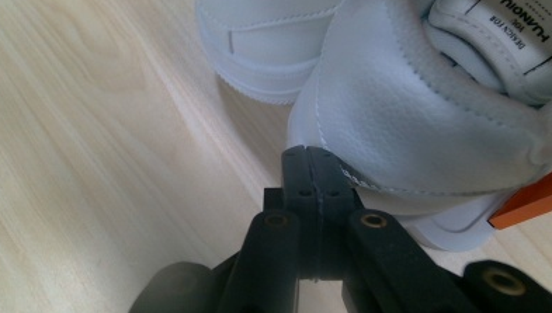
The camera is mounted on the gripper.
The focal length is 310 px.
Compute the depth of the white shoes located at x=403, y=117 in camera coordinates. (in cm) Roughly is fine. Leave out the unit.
7

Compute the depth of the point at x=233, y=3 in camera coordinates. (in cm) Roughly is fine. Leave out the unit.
12

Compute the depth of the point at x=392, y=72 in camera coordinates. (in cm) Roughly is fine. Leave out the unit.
6

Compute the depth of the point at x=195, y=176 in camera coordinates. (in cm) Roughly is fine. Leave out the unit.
18

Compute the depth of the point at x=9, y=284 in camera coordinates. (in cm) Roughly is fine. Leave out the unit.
17

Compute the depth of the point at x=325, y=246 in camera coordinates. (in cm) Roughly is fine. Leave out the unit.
7

